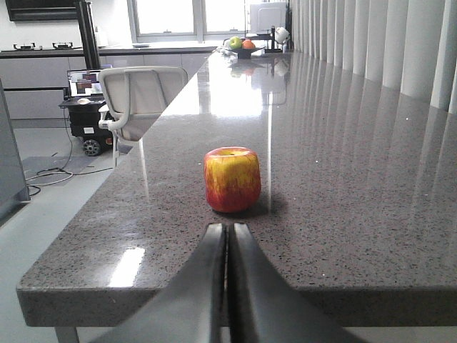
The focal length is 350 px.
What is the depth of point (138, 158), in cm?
58.2
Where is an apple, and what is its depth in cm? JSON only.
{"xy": [232, 181], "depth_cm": 36.7}
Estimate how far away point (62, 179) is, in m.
2.725
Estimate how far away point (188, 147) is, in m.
0.630
